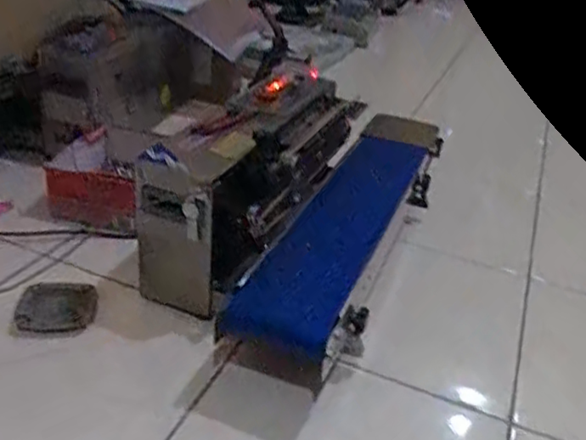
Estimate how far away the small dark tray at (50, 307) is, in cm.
96.3
